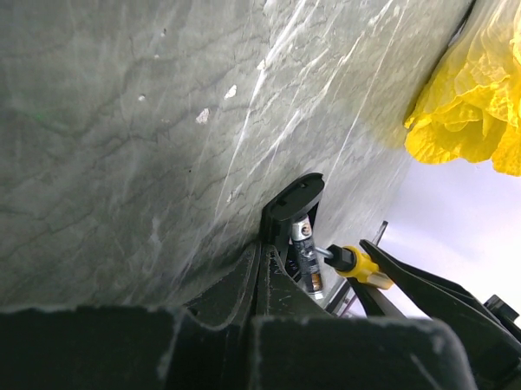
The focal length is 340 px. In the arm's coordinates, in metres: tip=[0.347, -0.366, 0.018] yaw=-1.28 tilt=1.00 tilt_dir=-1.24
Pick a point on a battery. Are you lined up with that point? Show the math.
Battery: at (301, 231)
Where the gripper would land if lowered straight down: (254, 245)
Gap right in the picture ≈ 0.016 m
Gap up in the picture ≈ 0.002 m
Picture right, in the arm's axes = (cos(yaw), sin(yaw)) = (cos(-1.28), sin(-1.28)) = (0.287, -0.958)
Picture up, in the arm's axes = (-sin(yaw), cos(yaw)) = (0.958, 0.287)
Move = gap right * picture right + gap up * picture up = 0.016 * (0.287, -0.958) + 0.002 * (0.958, 0.287) = (0.007, -0.015) m
Target = tip + move = (0.347, -0.366) + (0.007, -0.015) = (0.354, -0.381) m
Distance to move = sqrt(0.007^2 + (-0.015)^2) = 0.017 m
Lined up (within 0.02 m)? 0.017 < 0.02, so yes
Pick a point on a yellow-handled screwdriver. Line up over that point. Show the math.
Yellow-handled screwdriver: at (351, 263)
Where the gripper would land if lowered straight down: (254, 245)
Gap right in the picture ≈ 0.048 m
Gap up in the picture ≈ -0.050 m
Picture right, in the arm's axes = (cos(yaw), sin(yaw)) = (cos(-1.28), sin(-1.28)) = (0.287, -0.958)
Picture up, in the arm's axes = (-sin(yaw), cos(yaw)) = (0.958, 0.287)
Move = gap right * picture right + gap up * picture up = 0.048 * (0.287, -0.958) + (-0.050) * (0.958, 0.287) = (-0.034, -0.060) m
Target = tip + move = (0.347, -0.366) + (-0.034, -0.060) = (0.313, -0.426) m
Distance to move = sqrt((-0.034)^2 + (-0.060)^2) = 0.069 m
Lined up before the move (within 0.02 m)? 0.069 >= 0.02, so no
